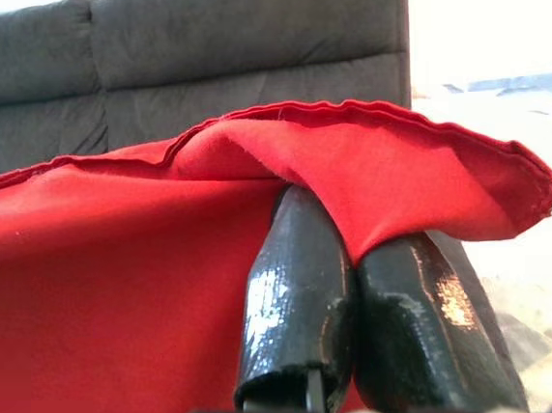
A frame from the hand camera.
Question: Where in the image do you see the cloth, and how far from the camera (in inches)?
Answer: <375, 160>, 3 inches

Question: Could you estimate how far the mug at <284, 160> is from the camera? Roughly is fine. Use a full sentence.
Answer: I can't see the mug here.

